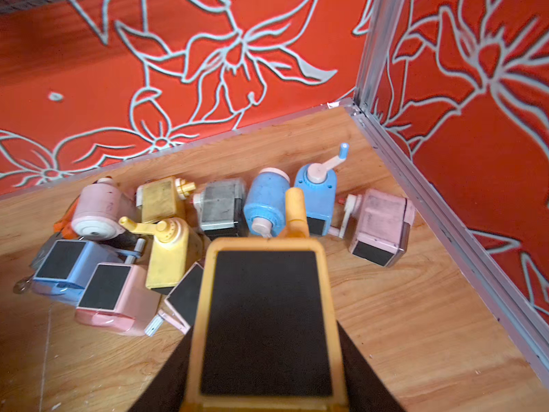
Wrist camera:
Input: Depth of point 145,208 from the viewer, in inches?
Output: 13.5in
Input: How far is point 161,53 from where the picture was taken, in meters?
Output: 0.385m
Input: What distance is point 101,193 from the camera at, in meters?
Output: 0.323m
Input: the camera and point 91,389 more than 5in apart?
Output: yes
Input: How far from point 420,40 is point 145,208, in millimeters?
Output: 486mm
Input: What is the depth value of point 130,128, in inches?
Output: 18.2in
